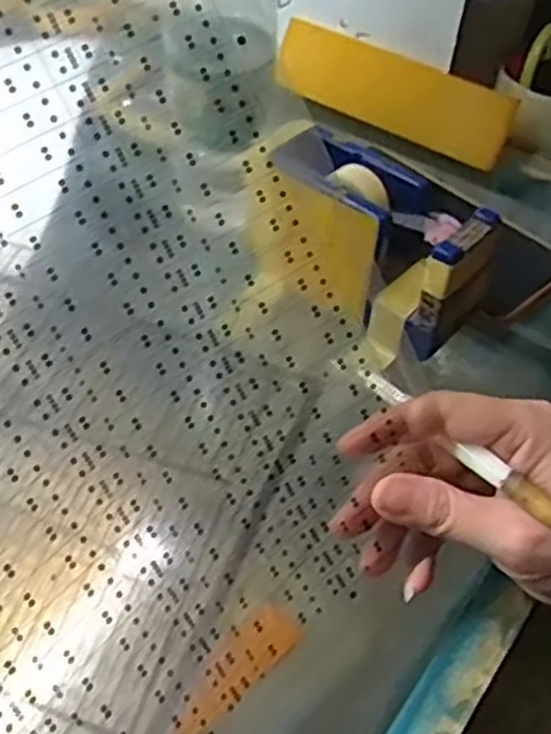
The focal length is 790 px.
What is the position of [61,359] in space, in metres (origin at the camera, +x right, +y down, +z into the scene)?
(-0.069, -0.002, 0.250)

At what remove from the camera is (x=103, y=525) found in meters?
0.255

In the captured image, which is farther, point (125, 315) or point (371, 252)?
point (371, 252)

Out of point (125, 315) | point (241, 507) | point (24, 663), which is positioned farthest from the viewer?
point (241, 507)

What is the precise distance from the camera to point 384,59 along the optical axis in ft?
1.924

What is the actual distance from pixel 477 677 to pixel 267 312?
0.178 m

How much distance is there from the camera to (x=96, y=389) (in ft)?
0.844

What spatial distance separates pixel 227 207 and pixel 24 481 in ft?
0.374

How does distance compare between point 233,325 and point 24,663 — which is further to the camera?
point 233,325

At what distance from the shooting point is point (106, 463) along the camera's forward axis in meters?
0.258

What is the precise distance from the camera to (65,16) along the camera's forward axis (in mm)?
242

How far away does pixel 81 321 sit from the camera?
25.3cm

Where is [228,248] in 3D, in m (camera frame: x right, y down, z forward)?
(-0.016, -0.041, 0.275)

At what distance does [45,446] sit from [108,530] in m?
0.035

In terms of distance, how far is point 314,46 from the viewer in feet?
2.021

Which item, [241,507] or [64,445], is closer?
[64,445]

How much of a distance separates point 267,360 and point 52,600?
10.9 cm

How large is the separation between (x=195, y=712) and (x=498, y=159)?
456 millimetres

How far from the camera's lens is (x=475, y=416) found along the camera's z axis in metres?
0.317

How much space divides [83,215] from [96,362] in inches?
1.87

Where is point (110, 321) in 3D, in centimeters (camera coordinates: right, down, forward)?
(-5.5, -1.5, 25.9)

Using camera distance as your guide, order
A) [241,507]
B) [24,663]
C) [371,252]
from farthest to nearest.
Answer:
[371,252]
[241,507]
[24,663]

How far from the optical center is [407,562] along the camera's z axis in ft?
1.134
